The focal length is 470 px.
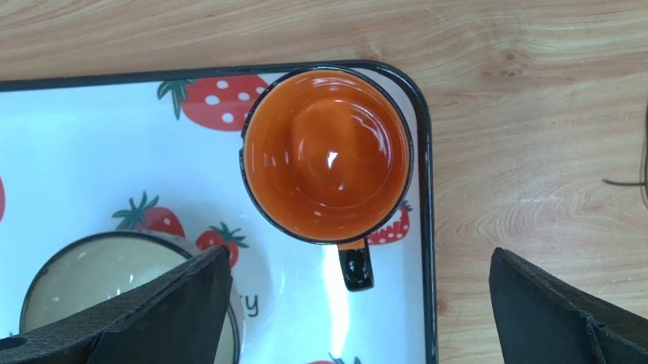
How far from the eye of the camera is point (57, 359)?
0.07 m

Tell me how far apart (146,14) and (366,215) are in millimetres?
212

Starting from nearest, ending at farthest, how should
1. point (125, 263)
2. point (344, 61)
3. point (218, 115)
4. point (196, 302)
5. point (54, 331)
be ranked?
point (54, 331)
point (196, 302)
point (125, 263)
point (344, 61)
point (218, 115)

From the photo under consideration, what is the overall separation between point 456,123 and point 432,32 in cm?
6.2

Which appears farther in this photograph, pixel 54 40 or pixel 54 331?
pixel 54 40

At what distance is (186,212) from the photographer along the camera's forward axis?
0.34 meters

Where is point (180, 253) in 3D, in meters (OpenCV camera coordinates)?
(-0.081, 0.041, 0.274)

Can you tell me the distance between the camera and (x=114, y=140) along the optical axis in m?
0.34

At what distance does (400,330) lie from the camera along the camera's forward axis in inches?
12.84

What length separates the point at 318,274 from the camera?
331mm

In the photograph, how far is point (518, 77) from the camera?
1.008ft

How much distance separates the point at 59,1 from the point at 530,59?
0.32 meters

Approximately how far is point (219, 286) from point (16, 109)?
284 mm

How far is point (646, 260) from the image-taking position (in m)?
0.30

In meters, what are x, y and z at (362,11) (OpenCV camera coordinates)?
(0.026, -0.114, 0.317)

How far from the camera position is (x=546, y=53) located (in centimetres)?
30.4

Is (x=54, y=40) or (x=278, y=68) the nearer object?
(x=278, y=68)
